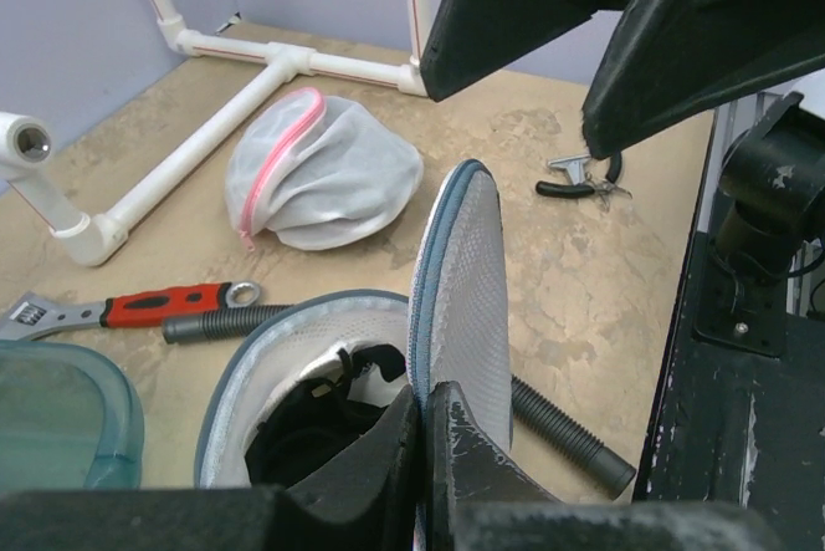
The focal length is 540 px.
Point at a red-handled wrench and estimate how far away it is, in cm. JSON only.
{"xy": [37, 317], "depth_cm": 45.6}
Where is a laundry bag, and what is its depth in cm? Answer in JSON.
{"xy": [323, 171], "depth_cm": 45.0}
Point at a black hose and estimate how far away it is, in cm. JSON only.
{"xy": [221, 324], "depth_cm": 43.9}
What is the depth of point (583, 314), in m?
0.46
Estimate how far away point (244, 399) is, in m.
0.27
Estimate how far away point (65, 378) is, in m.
0.36
